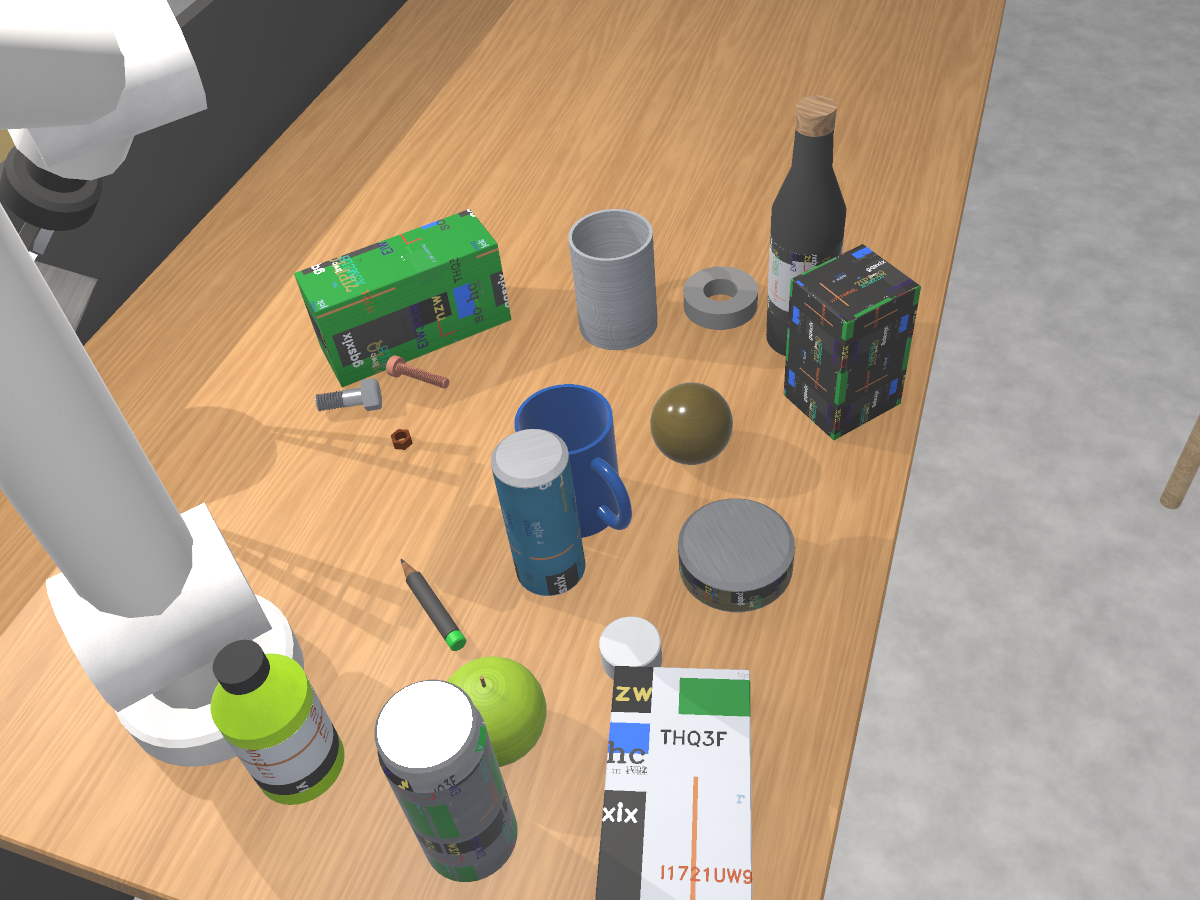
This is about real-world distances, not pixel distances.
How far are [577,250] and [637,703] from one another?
1.327 feet

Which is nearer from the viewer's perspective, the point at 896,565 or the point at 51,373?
the point at 51,373

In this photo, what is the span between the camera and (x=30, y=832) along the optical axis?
2.369ft

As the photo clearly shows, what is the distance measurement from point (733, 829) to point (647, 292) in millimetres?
483

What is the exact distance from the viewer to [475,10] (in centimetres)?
147.2

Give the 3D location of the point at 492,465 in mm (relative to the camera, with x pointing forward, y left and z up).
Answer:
(733, 72, -10)

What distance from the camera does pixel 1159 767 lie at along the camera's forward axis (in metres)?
1.312

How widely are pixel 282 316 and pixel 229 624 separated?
456mm

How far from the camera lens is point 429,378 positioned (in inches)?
38.17

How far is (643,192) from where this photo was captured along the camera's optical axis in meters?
1.156

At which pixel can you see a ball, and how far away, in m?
(691, 423), 0.844 m

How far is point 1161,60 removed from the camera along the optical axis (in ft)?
7.788

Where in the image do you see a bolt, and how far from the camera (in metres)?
[401,368], 0.981 metres

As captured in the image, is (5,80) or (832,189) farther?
(832,189)

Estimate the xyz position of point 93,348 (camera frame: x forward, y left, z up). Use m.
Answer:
(1.056, 0.492, 0.099)

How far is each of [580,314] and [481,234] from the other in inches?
4.48

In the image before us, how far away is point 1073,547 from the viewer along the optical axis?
1.536 m

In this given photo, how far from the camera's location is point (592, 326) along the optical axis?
0.982 meters
